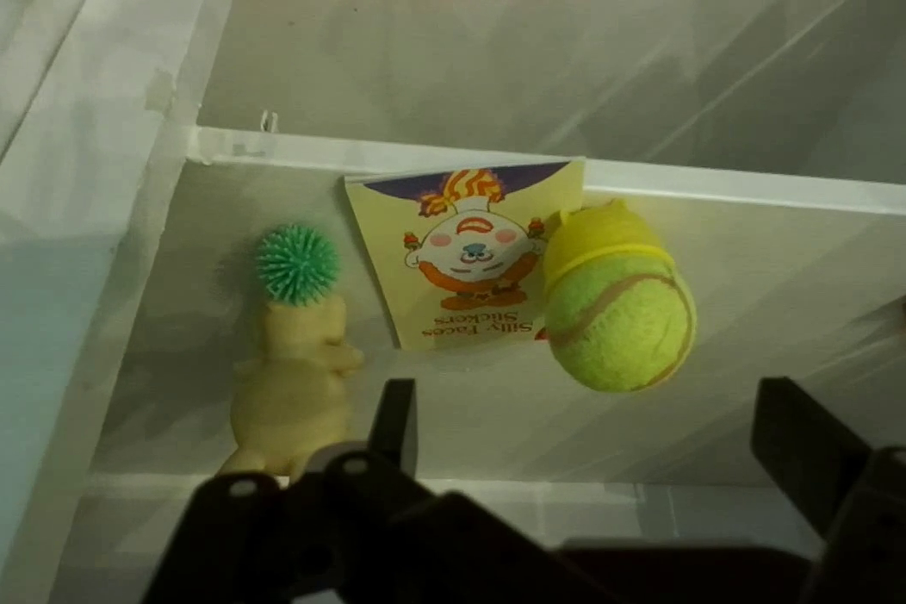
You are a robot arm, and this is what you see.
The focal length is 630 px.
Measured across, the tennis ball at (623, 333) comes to 6.1 centimeters.
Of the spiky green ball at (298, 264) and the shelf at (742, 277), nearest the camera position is the spiky green ball.
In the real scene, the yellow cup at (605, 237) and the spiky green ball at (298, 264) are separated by 13.3 centimeters, point to point.
